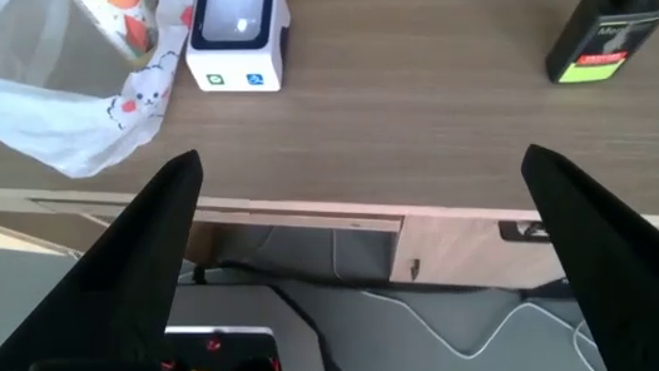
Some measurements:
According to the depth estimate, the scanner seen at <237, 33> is 42.8 centimeters from the camera.
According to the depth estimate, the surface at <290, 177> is 42.2 centimeters from the camera.
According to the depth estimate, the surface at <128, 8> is 43.3 centimeters from the camera.
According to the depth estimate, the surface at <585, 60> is 39.4 centimeters from the camera.
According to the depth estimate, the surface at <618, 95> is 42.3 centimeters from the camera.
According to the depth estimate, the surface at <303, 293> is 108.5 centimeters from the camera.
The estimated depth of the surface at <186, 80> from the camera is 48.0 centimeters.
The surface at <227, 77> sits 44.4 centimeters from the camera.
